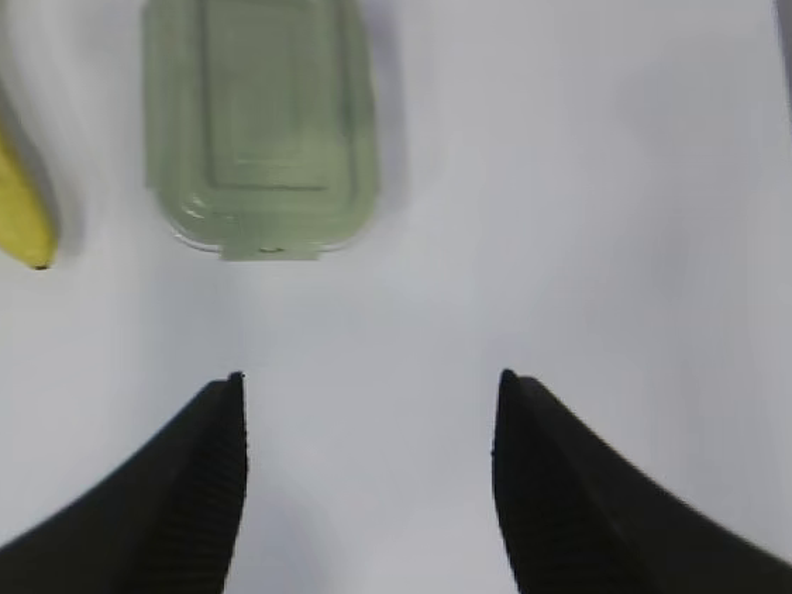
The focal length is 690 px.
> After a vertical cut through the gripper's center, which piece, right or left, should I keep to get rid of the lid?
right
> If the gripper pushed the lid sideways away from itself, which way would the lid slide, left or right, from the camera's view?
left
